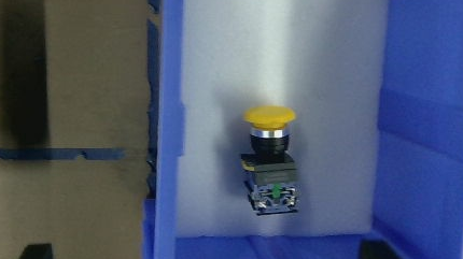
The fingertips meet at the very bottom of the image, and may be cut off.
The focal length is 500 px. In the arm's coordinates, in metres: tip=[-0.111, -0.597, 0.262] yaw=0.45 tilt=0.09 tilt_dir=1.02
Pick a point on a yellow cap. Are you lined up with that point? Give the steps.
Yellow cap: at (265, 116)
Spot straight below the gripper: (171, 167)
Error right in the image ≈ 0.076 m
Error up in the image ≈ 0.017 m
Image right, in the arm's axes = (cos(yaw), sin(yaw)) = (cos(0.45), sin(0.45)) = (0.900, 0.435)
Image up, in the arm's axes = (-sin(yaw), cos(yaw)) = (-0.435, 0.900)
Move = error right × image right + error up × image up = 0.076 × (0.900, 0.435) + 0.017 × (-0.435, 0.900) = (0.061, 0.048) m
New position = tip + move = (-0.111, -0.597) + (0.061, 0.048) = (-0.050, -0.549) m
Length of the move = √(0.061² + 0.048²) = 0.078 m
Lined up (within 0.02 m)? 0.078 ≥ 0.02, so no
